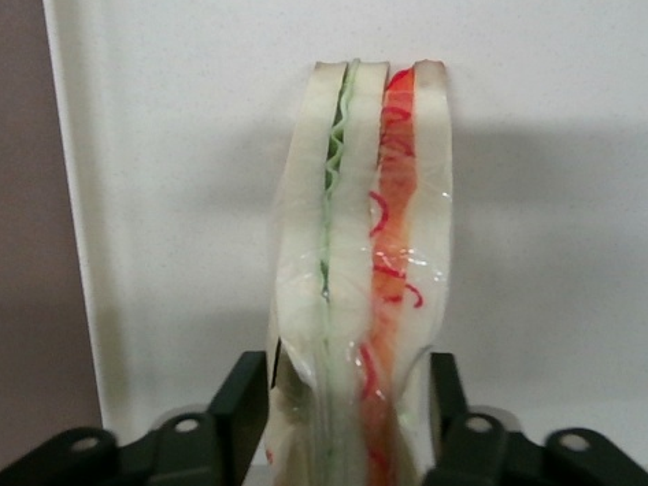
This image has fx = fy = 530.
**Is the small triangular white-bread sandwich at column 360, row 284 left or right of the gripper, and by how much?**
My estimate is 4 mm to the right.

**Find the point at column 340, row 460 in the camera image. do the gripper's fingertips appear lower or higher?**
In the camera image, the gripper's fingertips appear higher than the point at column 340, row 460.

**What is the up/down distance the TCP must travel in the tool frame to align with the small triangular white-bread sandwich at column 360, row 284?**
Move 35 mm up.

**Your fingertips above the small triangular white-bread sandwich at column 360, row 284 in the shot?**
No.

